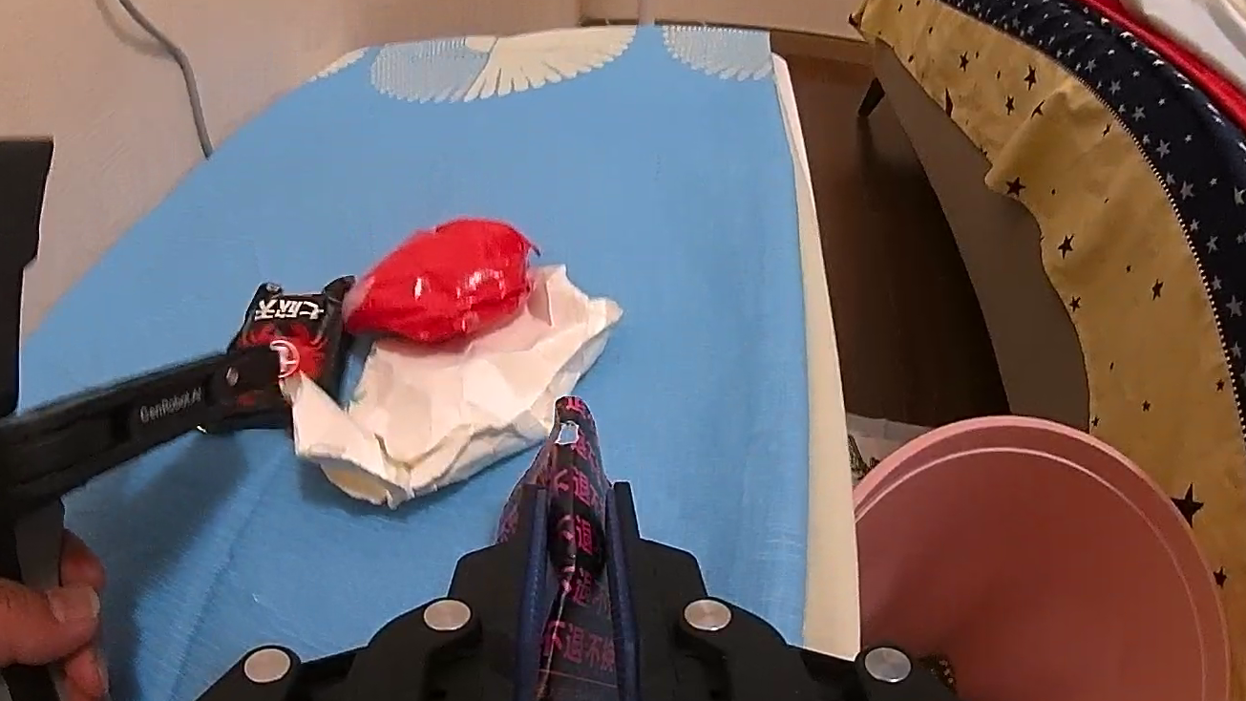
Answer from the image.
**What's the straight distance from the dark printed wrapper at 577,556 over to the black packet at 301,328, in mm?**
around 176 millimeters

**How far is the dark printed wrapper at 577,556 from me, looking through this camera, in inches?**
around 4.0 inches

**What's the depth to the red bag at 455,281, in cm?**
around 22.1 centimeters

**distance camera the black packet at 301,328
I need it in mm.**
around 226 millimeters

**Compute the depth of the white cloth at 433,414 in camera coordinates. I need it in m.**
around 0.204 meters

